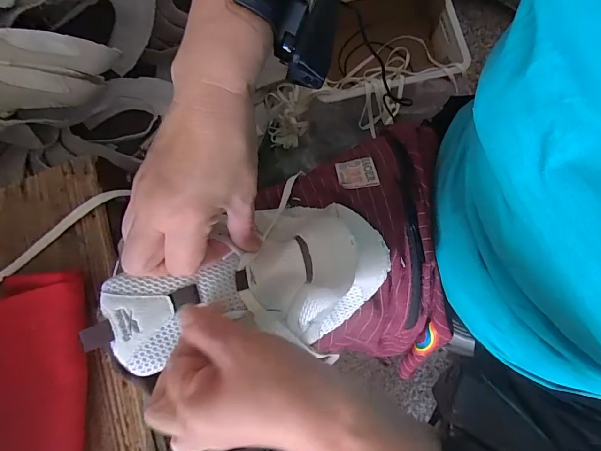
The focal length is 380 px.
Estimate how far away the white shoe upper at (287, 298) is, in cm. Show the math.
Endpoints: (111, 351), (385, 241)
Physical size ≈ 24.6 cm
Size in the image = √((385 - 111)² + (351 - 241)²) = 295 px
Distance from the camera = focal length × physical size / size in the image = 380 × 24.6 / 295 = 31.7 cm
